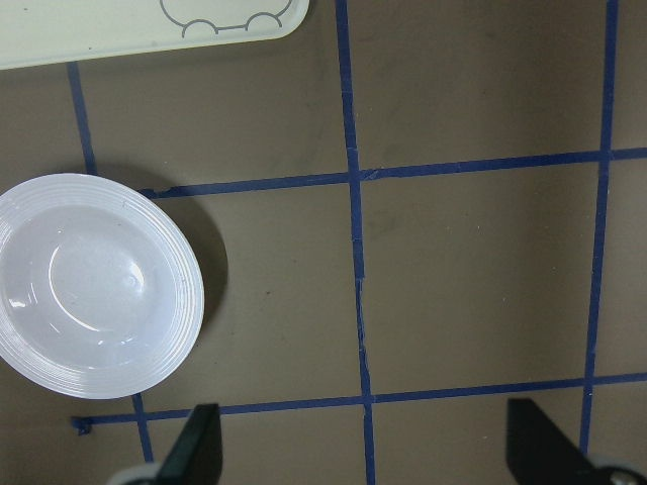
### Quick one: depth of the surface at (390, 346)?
Approximately 49.1cm.

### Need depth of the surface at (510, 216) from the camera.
Approximately 45.7cm.

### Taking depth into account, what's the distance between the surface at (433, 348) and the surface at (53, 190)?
Approximately 39.5cm.

